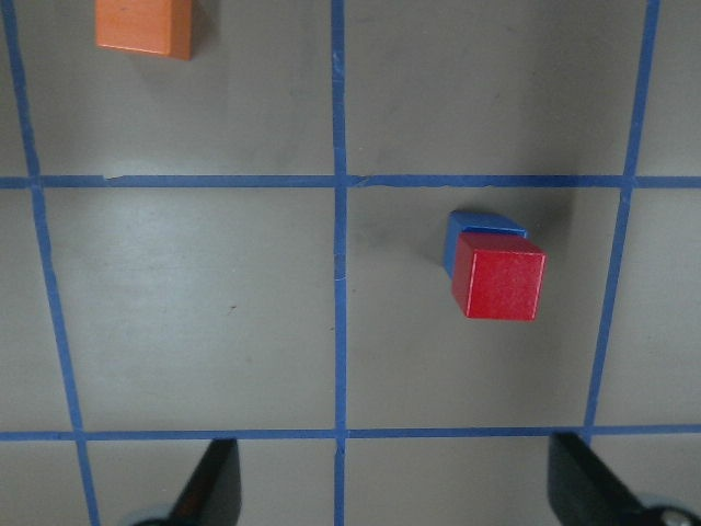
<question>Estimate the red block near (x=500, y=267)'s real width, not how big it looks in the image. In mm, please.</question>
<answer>59</answer>
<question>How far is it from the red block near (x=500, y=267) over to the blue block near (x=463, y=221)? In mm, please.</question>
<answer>66</answer>
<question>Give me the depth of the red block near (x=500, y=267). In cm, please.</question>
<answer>34.2</answer>
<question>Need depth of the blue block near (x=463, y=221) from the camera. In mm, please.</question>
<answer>396</answer>
